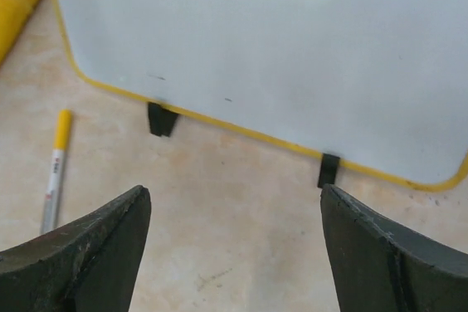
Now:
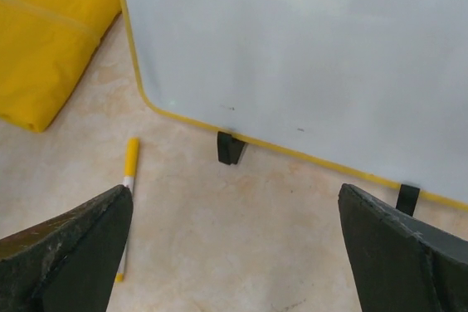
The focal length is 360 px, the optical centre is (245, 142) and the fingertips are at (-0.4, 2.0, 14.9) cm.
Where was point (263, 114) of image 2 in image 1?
[194, 85]
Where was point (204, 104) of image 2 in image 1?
[136, 74]
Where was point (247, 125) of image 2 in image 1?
[178, 96]
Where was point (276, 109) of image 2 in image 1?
[205, 79]
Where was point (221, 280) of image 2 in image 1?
[150, 252]
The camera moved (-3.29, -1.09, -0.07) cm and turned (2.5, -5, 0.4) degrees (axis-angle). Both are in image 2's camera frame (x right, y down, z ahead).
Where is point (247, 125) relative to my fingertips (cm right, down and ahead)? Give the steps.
In image 1: (178, 96)
Lens distortion: small
With the camera's turn undone = (178, 96) rotated by (-2.5, 5, -0.4) degrees = (210, 113)
Disparity in x = 210 - 247 = -37 px
Pixels from centre = 210 - 245 = -35 px
Depth = (focal length * move right - pixels from centre * move ahead) / disparity = (360 * (-3.29) - (-35) * (-0.07)) / (-37) = (-1184.4 - 2.45) / (-37) = -1186.85 / (-37) = 32.1 cm
Right of the camera = (x - centre x) * depth / focal length = (247 - 245) * 32.1 / 360 = 0.2 cm
Down from the camera = (y - centre y) * depth / focal length = (125 - 142) * 32.1 / 360 = -1.5 cm
Offset = (right, down, depth) - fingertips = (0.2, -1.5, 32.1) - (-0.4, 2.0, 14.9) = (0.6, -3.5, 17.2) cm
Between the fingers? no
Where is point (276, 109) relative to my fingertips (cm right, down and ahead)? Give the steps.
In image 1: (205, 79)
Lens distortion: small
With the camera's turn undone = (205, 79) rotated by (-2.5, 5, -0.4) degrees = (236, 96)
Disparity in x = 236 - 276 = -40 px
Pixels from centre = 236 - 245 = -9 px
Depth = (focal length * move right - pixels from centre * move ahead) / disparity = (360 * (-3.29) - (-9) * (-0.07)) / (-40) = (-1184.4 - 0.63) / (-40) = -1185.03 / (-40) = 29.6 cm
Right of the camera = (x - centre x) * depth / focal length = (276 - 245) * 29.6 / 360 = 2.5 cm
Down from the camera = (y - centre y) * depth / focal length = (109 - 142) * 29.6 / 360 = -2.7 cm
Offset = (right, down, depth) - fingertips = (2.5, -2.7, 29.6) - (-0.4, 2.0, 14.9) = (2.9, -4.7, 14.7) cm
Between the fingers? no
